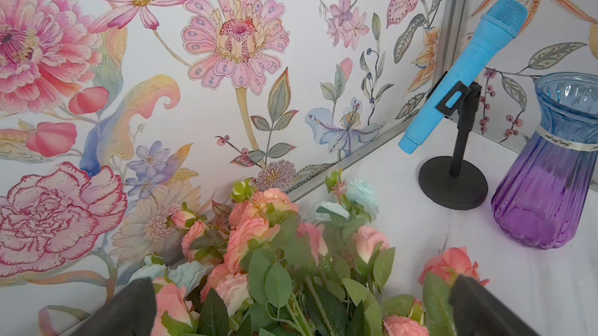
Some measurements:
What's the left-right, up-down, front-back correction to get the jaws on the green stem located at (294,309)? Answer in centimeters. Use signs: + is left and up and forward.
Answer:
(1.0, -23.3, 15.0)
